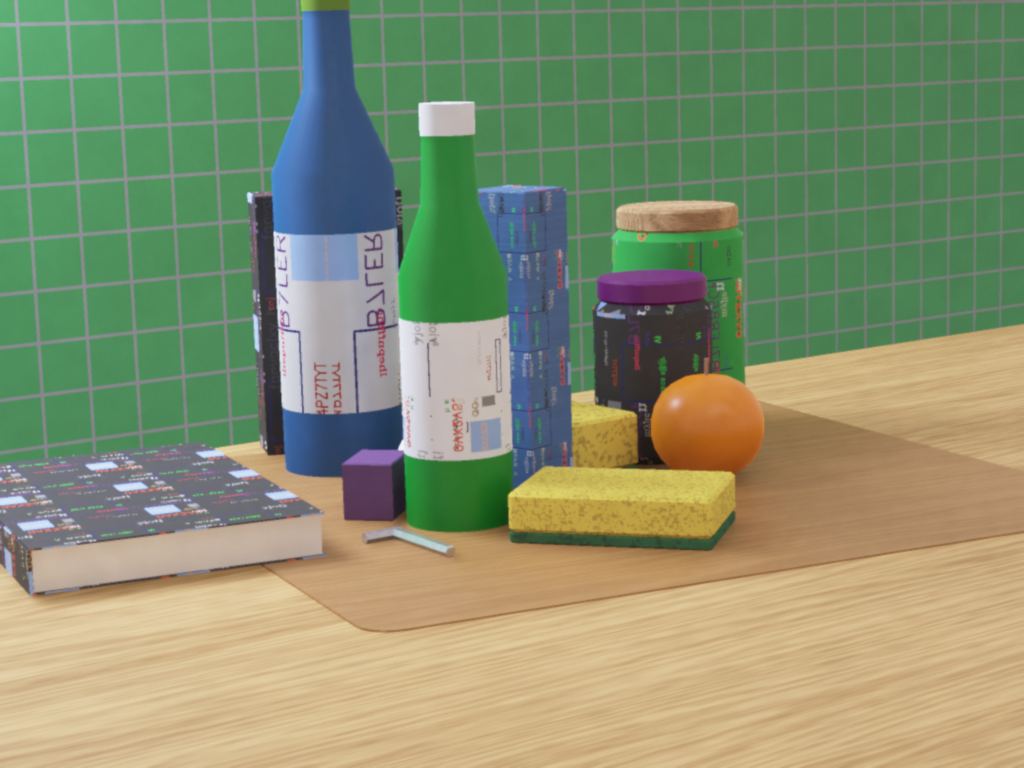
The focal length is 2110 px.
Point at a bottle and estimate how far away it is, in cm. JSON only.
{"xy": [335, 263], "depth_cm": 127.9}
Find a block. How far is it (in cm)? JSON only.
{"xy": [374, 485], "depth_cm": 117.7}
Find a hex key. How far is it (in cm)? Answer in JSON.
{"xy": [409, 539], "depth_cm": 112.1}
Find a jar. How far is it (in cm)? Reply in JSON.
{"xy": [648, 341], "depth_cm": 129.2}
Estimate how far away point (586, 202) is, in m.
2.022
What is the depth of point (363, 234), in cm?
128.1
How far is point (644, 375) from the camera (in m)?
1.296
